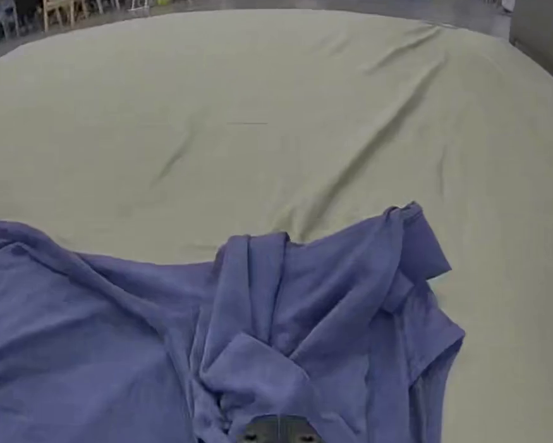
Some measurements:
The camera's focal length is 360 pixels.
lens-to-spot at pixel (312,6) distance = 377.9 centimeters
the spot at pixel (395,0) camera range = 438.2 centimeters
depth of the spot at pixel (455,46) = 80.6 centimeters
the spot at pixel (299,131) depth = 45.6 centimeters
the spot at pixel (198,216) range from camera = 34.7 centimeters
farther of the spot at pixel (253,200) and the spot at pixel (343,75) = the spot at pixel (343,75)
